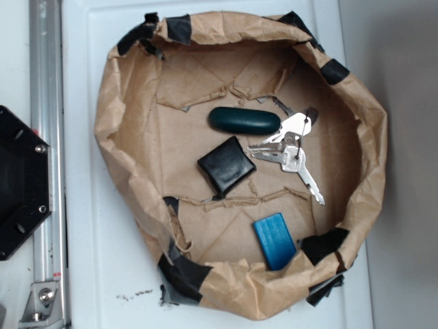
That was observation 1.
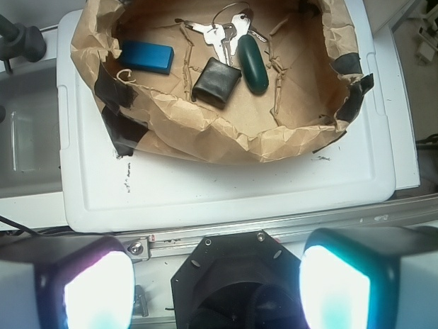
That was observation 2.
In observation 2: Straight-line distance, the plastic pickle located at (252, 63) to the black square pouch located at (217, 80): 4.7 cm.
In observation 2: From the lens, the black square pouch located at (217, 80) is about 27.3 cm away.
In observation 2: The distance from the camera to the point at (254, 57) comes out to 27.5 cm.
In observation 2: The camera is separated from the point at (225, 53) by 29.4 cm.
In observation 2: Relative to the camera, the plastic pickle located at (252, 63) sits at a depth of 27.4 cm.
